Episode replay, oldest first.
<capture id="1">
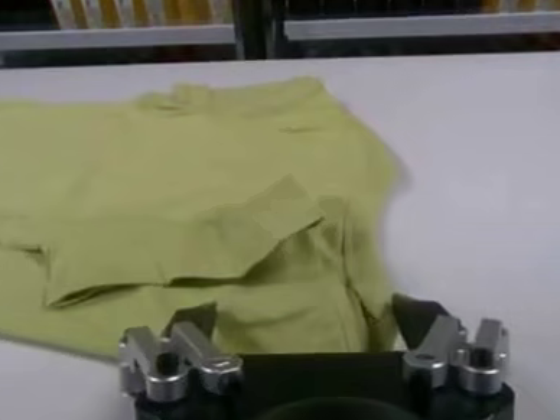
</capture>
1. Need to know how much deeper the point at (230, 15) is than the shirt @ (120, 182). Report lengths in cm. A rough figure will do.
by 69 cm
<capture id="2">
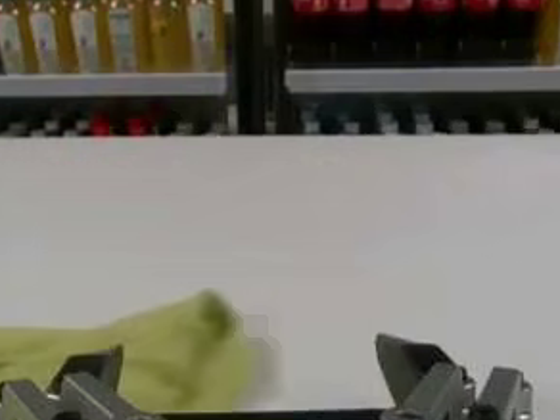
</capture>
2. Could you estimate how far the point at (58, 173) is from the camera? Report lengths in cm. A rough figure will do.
Looks like 57 cm.
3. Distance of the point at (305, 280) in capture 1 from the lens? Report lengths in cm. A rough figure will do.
Around 26 cm.
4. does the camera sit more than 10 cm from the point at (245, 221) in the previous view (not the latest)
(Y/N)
Y
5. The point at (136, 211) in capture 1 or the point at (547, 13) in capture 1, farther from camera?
The point at (547, 13) in capture 1 is the more distant one.
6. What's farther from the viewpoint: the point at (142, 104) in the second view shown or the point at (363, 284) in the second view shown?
The point at (142, 104) in the second view shown is farther.
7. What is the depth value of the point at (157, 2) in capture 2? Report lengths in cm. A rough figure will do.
110 cm from the camera.
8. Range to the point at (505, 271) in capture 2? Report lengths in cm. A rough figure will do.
Around 43 cm.
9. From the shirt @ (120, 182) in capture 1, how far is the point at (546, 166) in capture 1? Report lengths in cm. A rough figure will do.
I get 32 cm.
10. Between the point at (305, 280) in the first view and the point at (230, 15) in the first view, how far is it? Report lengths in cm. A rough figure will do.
Looks like 93 cm.
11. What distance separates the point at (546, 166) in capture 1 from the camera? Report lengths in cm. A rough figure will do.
About 34 cm from the camera.
